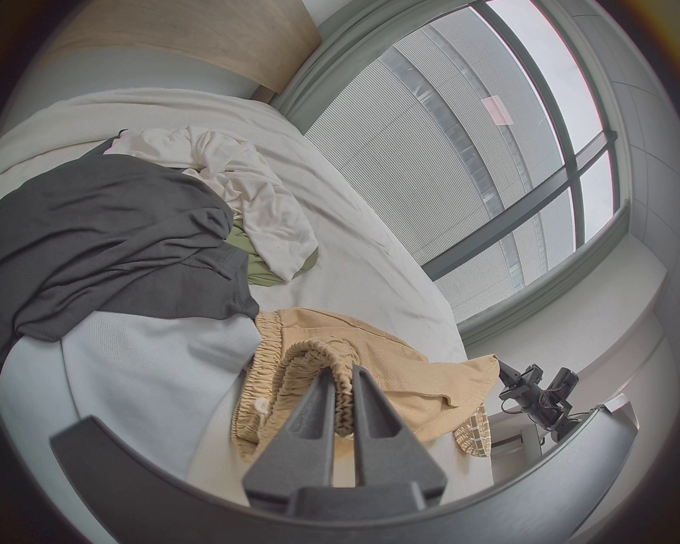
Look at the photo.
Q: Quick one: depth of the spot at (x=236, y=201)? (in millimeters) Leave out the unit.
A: 222
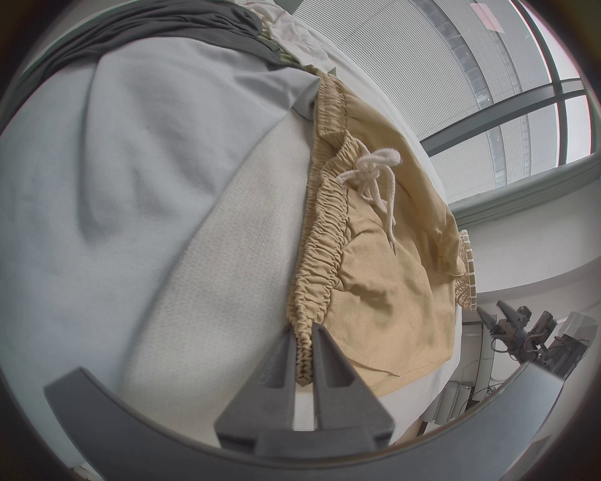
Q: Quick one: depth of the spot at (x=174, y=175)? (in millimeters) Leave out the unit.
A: 62
